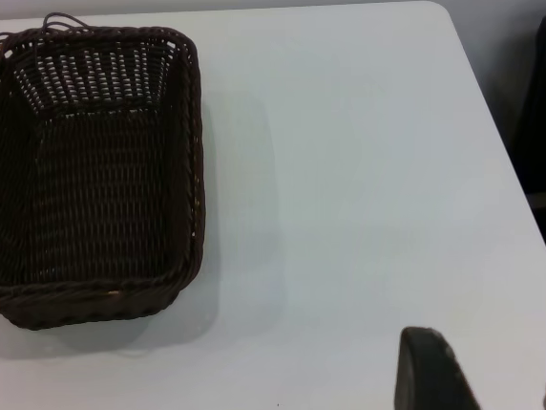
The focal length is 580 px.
Who's farther from the camera here, the spot at pixel (197, 243) or the spot at pixel (263, 220)? Answer in a sentence.
Given the spot at pixel (197, 243) and the spot at pixel (263, 220), the farther one from the lens is the spot at pixel (263, 220).
Is the camera closer to the spot at pixel (20, 20) than to the spot at pixel (77, 338)?
no
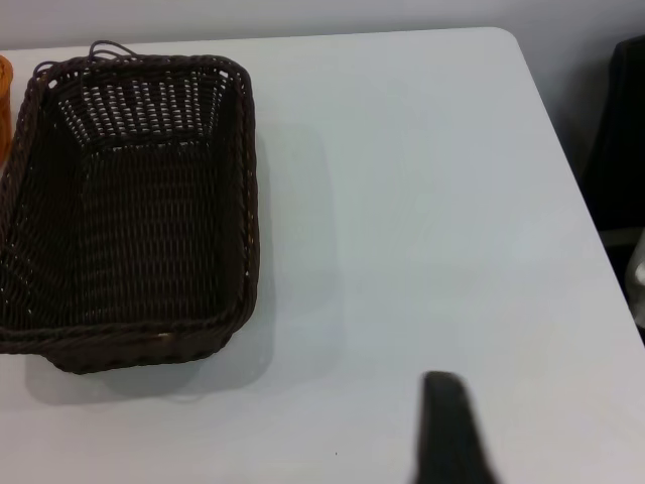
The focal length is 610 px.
Who's farther from the camera here, the spot at pixel (311, 226) or the spot at pixel (30, 57)? Answer in a sentence.
Given the spot at pixel (311, 226) and the spot at pixel (30, 57), the farther one from the lens is the spot at pixel (30, 57).
Is the camera closer to the spot at pixel (407, 308) than to the spot at pixel (26, 42)?
yes
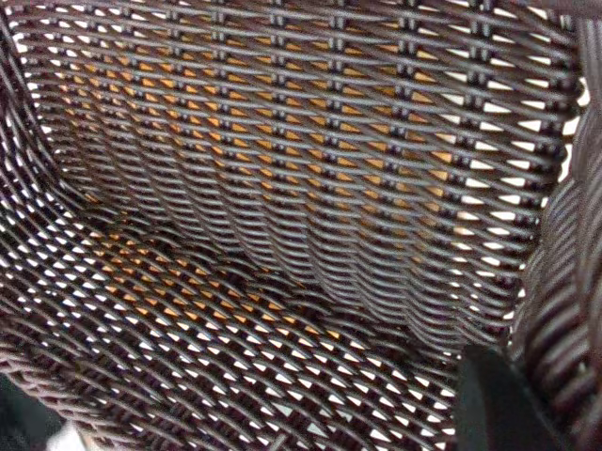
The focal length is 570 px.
Who's farther from the camera here, the spot at pixel (467, 358) or the spot at pixel (520, 411)? Answer in a sentence.
Given the spot at pixel (467, 358) and the spot at pixel (520, 411), the farther one from the lens is the spot at pixel (467, 358).
